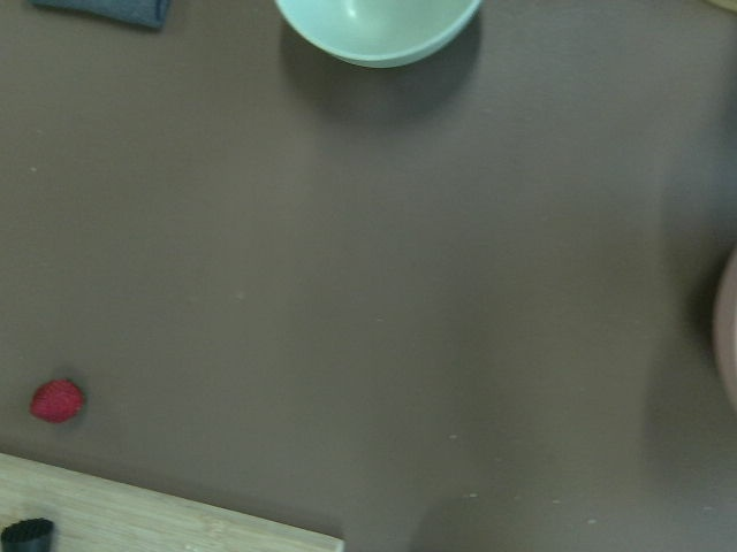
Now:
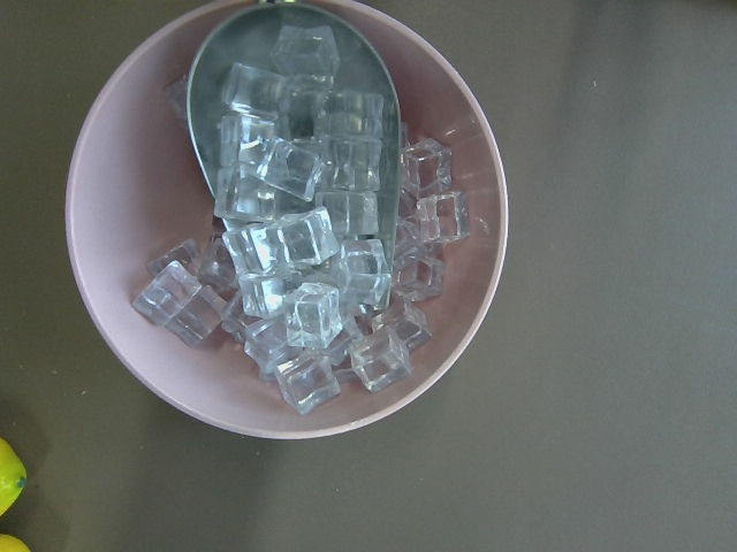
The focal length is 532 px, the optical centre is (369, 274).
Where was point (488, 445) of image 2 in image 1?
out of view
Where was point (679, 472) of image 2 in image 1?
out of view
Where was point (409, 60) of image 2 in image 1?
out of view
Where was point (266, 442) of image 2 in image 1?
out of view
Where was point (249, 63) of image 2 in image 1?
out of view
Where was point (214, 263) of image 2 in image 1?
out of view
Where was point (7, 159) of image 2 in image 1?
[484, 287]
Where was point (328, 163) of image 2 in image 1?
out of view
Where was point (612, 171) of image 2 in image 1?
out of view
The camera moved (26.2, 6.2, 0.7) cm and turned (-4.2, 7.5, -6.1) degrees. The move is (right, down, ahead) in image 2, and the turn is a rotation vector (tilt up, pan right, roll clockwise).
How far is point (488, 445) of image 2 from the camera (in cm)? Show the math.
In image 1: out of view, so can't triangulate
Estimated depth ≈ 33.6 cm
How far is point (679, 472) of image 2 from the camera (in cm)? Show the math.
In image 1: out of view, so can't triangulate
Estimated depth ≈ 32.9 cm
